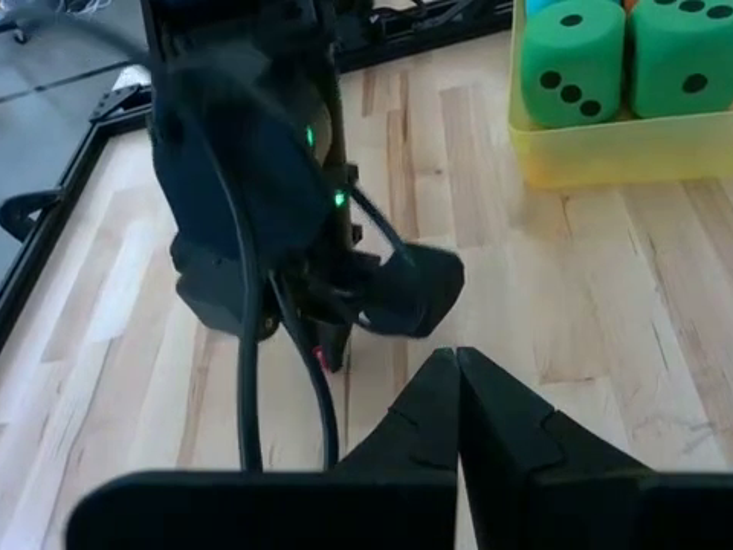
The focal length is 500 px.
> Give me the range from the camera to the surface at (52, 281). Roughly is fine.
55 cm
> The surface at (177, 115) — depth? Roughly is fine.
18 cm
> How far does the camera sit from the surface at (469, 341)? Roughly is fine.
34 cm
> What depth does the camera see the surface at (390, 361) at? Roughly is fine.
36 cm
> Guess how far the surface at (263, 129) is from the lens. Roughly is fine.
18 cm
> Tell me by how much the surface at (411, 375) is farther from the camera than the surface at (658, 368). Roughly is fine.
6 cm
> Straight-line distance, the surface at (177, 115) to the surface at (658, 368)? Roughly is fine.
29 cm
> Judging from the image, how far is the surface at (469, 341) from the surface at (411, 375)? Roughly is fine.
5 cm
